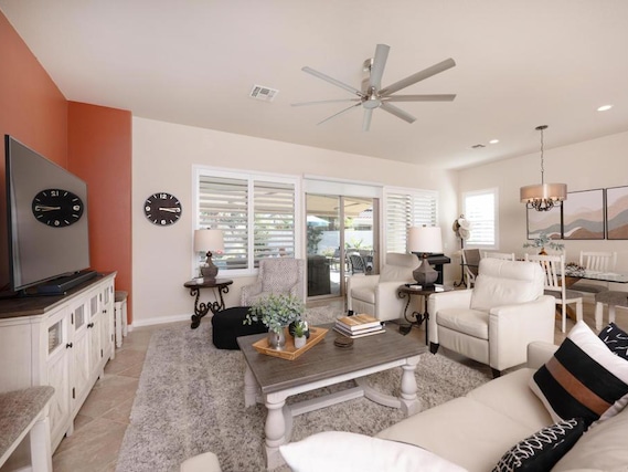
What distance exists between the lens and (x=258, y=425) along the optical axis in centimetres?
188

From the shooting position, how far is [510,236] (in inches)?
229

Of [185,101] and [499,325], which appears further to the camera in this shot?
[185,101]

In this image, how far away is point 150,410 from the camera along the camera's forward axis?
6.88 ft

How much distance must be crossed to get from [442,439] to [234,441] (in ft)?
4.11

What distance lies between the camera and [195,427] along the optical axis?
1.90 m

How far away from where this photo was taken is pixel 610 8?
1.97 m

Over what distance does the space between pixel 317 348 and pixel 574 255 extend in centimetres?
539

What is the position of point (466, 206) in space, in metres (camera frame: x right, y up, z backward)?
(3.70, 0.72, -6.82)

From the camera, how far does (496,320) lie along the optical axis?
224 centimetres

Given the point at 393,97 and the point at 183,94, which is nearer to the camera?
the point at 393,97

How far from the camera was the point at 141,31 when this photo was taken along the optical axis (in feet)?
7.69

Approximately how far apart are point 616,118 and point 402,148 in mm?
2936

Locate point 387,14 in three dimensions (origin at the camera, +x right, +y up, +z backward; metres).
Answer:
(0.54, 1.61, -2.08)

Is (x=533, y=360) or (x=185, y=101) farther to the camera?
(x=185, y=101)

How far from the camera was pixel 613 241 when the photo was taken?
14.4 ft

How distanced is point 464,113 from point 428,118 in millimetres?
439

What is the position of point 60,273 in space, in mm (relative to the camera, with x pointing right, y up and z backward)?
(-1866, -277, -2218)

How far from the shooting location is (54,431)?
1677 millimetres

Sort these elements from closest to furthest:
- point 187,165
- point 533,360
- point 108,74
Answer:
point 533,360, point 108,74, point 187,165

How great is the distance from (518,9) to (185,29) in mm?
2474

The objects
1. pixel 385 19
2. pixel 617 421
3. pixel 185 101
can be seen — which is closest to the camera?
pixel 617 421

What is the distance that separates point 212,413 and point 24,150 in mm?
2060
